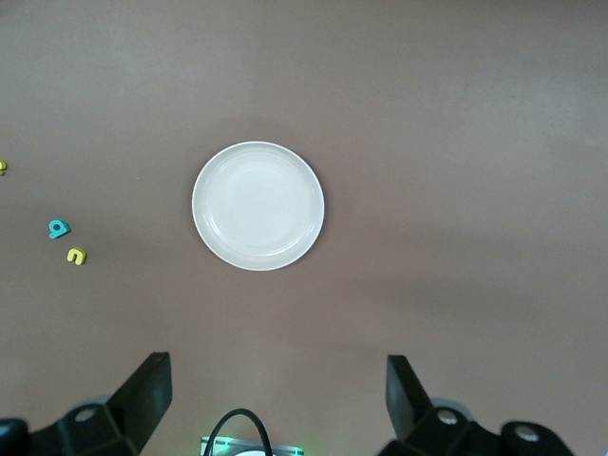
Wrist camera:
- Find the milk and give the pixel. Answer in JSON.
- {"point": null}
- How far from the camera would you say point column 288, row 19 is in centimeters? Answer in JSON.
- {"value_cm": 51.0}
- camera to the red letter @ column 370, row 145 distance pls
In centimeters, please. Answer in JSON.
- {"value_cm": null}
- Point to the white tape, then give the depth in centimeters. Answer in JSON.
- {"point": null, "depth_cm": null}
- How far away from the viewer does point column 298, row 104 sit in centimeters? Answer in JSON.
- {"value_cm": 53.9}
